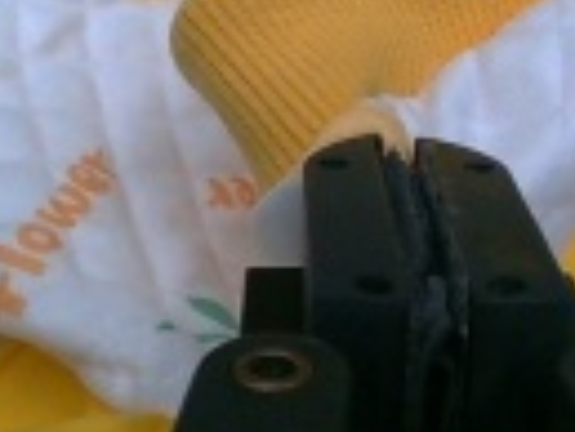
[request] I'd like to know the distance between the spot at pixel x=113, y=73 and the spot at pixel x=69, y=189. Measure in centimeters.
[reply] 2.2cm
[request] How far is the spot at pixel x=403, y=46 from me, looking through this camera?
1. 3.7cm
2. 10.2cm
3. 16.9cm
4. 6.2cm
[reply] 2
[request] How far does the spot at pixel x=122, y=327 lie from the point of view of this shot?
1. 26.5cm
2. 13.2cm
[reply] 2
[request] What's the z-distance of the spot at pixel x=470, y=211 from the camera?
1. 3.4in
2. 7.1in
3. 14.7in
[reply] 1
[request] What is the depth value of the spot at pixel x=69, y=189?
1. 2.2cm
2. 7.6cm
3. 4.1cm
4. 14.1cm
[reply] 4
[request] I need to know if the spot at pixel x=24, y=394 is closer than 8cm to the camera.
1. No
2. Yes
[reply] 1
